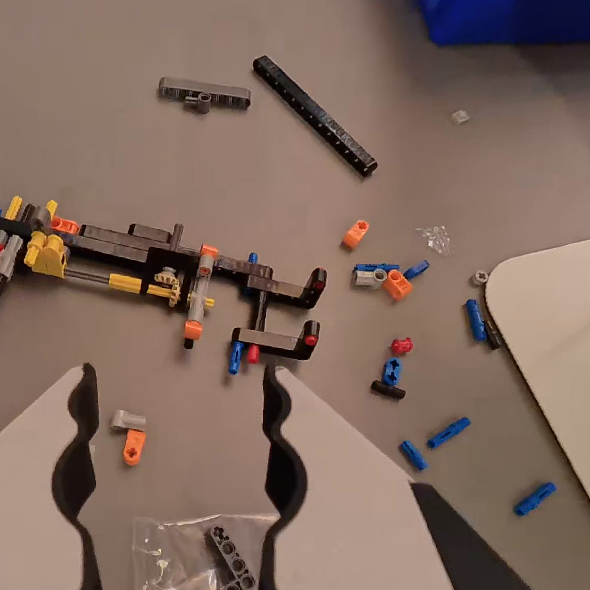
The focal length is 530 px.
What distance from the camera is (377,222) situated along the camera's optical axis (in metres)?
0.338

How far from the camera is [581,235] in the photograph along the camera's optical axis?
0.373 meters

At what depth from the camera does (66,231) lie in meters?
0.266

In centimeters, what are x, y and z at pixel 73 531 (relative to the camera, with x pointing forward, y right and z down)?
(7.0, -3.4, 3.6)

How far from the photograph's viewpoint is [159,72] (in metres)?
0.356

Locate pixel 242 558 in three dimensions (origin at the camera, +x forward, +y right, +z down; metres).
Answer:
(0.214, -0.023, 0.116)

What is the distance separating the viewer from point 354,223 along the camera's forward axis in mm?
334

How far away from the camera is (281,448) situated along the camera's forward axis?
100mm

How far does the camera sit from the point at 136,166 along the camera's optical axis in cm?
31.4

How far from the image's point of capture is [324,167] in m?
0.350

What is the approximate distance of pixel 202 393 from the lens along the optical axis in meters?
0.252
